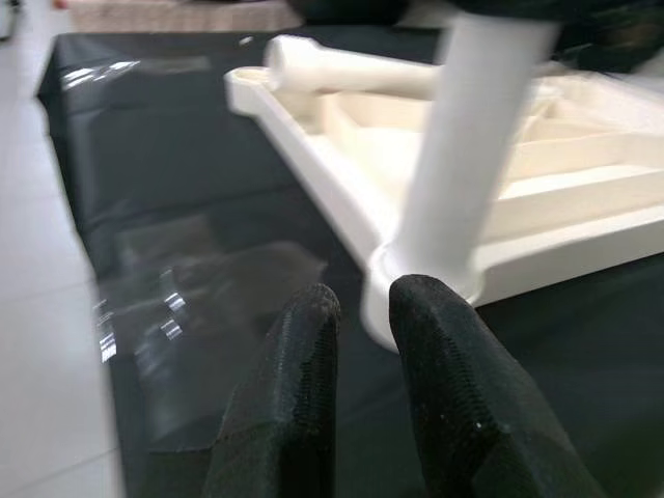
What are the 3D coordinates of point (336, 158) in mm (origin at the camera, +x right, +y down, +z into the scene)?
(-2, -69, 342)

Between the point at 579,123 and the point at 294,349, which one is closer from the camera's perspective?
the point at 294,349

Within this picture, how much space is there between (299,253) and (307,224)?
1.20 inches

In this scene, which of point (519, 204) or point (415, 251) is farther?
point (519, 204)

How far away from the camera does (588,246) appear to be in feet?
0.792

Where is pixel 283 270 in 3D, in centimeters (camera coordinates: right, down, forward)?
(-3.2, 1.5, 24.7)

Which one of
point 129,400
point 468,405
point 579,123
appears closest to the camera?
point 468,405

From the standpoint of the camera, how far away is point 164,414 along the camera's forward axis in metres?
0.170

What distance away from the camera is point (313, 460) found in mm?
62

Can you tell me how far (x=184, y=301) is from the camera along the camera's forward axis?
221 millimetres

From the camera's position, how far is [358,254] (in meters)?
0.256

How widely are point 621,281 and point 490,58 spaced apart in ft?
0.674

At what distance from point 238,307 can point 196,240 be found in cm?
6.4

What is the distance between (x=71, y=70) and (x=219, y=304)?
40.4 cm

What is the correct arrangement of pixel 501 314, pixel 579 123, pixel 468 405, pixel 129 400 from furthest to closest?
1. pixel 579 123
2. pixel 501 314
3. pixel 129 400
4. pixel 468 405

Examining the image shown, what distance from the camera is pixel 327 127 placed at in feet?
1.213

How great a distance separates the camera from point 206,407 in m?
0.175

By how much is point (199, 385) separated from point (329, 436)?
0.134m

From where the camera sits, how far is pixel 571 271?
249 mm

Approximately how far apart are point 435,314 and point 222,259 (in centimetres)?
19.3

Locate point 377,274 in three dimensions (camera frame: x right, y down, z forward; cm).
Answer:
(1.6, 1.3, 18.5)

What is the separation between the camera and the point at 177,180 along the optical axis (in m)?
0.315
